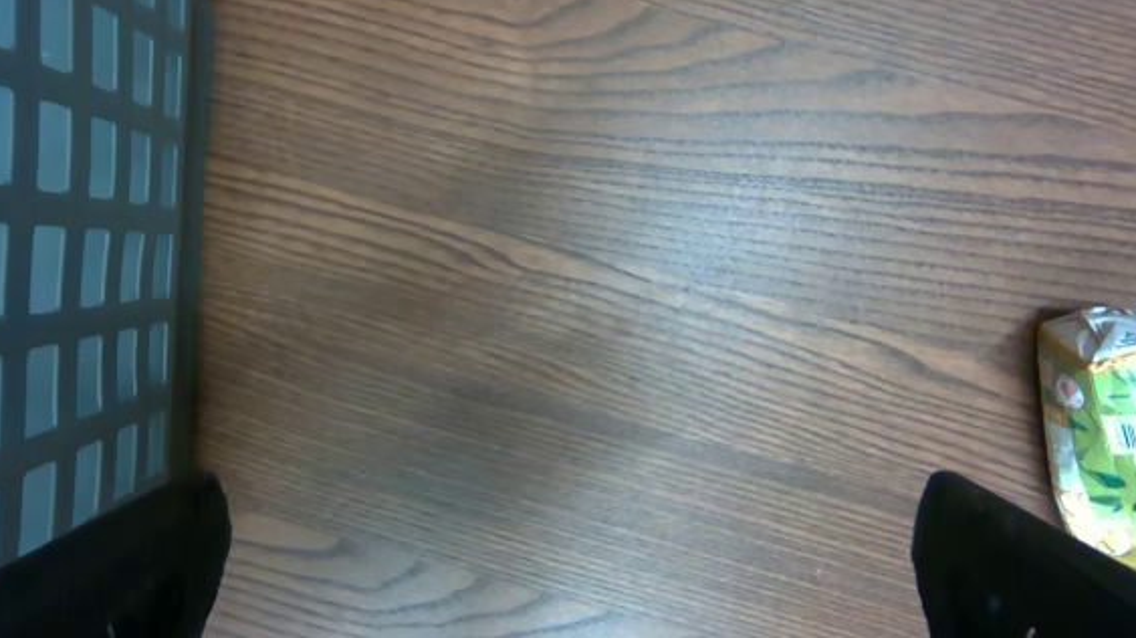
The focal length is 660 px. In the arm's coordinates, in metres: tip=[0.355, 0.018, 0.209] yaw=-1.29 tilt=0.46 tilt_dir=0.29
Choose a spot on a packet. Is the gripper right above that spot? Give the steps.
Packet: at (1120, 366)
Going straight down, the gripper lands at: (561, 348)
Offset right in the image ≈ 0.235 m
Offset up in the image ≈ -0.002 m
Image right, in the arm's axes = (cos(yaw), sin(yaw)) = (cos(-1.29), sin(-1.29)) = (0.277, -0.961)
Image up, in the arm's axes = (-sin(yaw), cos(yaw)) = (0.961, 0.277)
Move = offset right × image right + offset up × image up = 0.235 × (0.277, -0.961) + (-0.002) × (0.961, 0.277) = (0.063, -0.226) m
Target = tip + move = (0.355, 0.018) + (0.063, -0.226) = (0.418, -0.208) m
Length of the move = √(0.063² + (-0.226)²) = 0.235 m
Lined up (within 0.02 m)? 0.235 ≥ 0.02, so no
